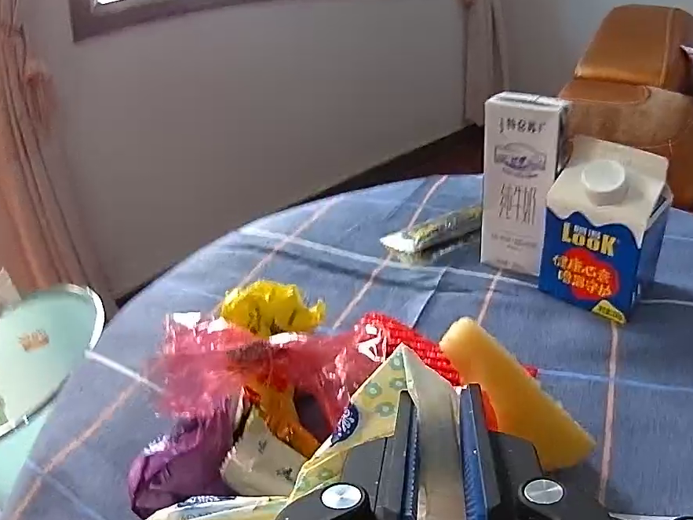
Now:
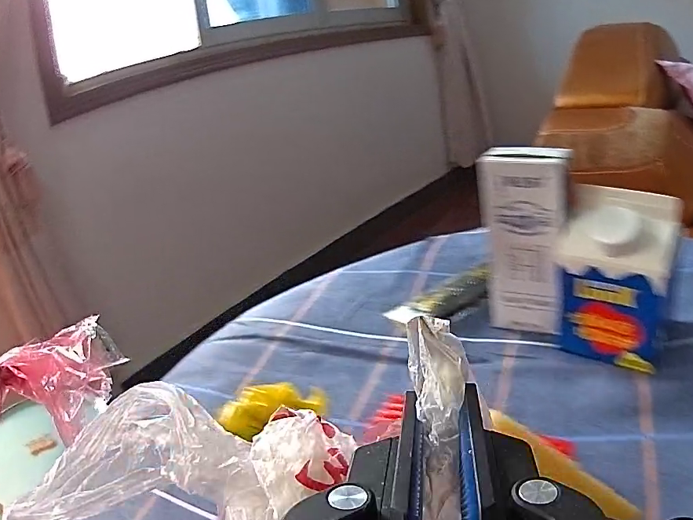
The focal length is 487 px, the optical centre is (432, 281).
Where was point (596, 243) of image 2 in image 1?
[585, 190]
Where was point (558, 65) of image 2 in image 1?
[584, 38]
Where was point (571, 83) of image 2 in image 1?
[594, 56]
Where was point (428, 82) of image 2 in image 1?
[454, 39]
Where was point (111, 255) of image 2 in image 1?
[120, 173]
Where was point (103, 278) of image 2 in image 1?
[110, 192]
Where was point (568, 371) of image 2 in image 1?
[544, 311]
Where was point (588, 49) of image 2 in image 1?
[615, 26]
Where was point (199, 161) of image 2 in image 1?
[217, 89]
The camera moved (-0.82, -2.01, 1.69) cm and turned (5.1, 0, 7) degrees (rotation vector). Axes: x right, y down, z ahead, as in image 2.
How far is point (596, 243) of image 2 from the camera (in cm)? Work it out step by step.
Same point in image 1: (585, 190)
Lens distortion: too large to triangulate
Depth ≈ 28.4 cm
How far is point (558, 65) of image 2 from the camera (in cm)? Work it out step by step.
Same point in image 1: (584, 38)
Lens distortion: too large to triangulate
Depth ≈ 234.0 cm
